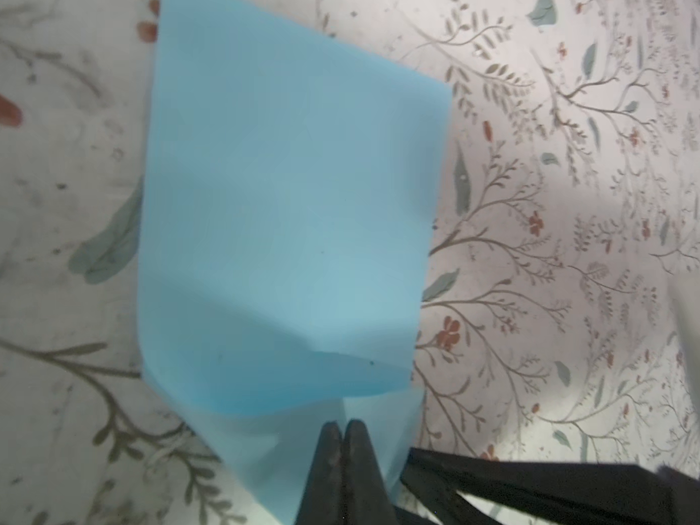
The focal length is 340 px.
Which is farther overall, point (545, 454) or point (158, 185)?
point (545, 454)

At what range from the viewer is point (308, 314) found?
11.5cm

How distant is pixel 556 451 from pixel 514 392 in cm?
6.8

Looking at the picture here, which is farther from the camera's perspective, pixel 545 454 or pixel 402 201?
pixel 545 454

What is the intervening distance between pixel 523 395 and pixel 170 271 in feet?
0.631

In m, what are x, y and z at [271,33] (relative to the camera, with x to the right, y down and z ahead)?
(-0.025, -0.067, 0.103)

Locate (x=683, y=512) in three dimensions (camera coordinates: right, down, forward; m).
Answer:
(0.094, 0.066, 0.101)

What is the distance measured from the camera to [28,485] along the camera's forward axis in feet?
0.255

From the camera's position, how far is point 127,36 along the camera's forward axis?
0.082 meters

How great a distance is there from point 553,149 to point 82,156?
0.227 metres

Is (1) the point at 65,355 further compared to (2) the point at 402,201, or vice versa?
(2) the point at 402,201

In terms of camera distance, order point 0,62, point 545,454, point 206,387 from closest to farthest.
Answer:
point 0,62, point 206,387, point 545,454

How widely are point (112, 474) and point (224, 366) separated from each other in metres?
0.035

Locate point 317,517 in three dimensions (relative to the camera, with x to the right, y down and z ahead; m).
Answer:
(-0.006, 0.044, 0.065)

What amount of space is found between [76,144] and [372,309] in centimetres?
10.0

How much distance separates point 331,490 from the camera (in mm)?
71

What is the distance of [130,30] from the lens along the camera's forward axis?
0.083 metres

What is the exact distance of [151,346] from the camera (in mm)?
90

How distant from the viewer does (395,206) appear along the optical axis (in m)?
0.135

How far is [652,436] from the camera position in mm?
328

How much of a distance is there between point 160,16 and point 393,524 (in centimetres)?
12.2

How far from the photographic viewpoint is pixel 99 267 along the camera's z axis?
0.082 metres

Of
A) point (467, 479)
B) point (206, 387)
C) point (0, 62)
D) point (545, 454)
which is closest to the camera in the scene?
point (0, 62)
